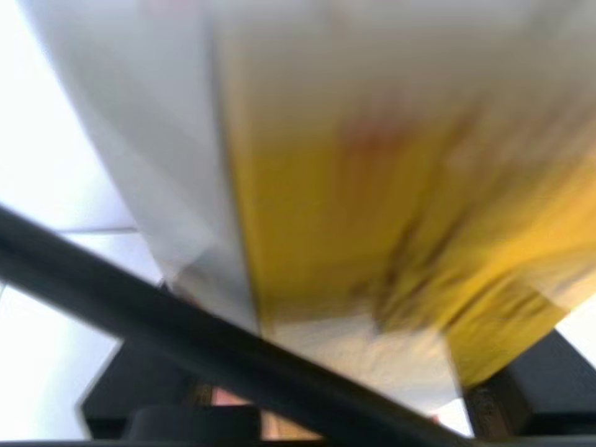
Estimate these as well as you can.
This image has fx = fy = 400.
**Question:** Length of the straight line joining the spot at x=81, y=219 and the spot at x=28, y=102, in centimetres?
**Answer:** About 12.9 centimetres apart.

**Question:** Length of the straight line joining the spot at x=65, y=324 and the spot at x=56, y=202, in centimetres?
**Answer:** About 10.0 centimetres apart.

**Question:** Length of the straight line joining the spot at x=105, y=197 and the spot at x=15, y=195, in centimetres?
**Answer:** About 7.1 centimetres apart.

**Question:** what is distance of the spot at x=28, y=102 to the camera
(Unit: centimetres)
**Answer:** Maybe 24.4 centimetres.

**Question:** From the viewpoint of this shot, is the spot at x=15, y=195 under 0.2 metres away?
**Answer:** no

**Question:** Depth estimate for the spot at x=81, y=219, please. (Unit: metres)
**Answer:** About 0.349 metres.

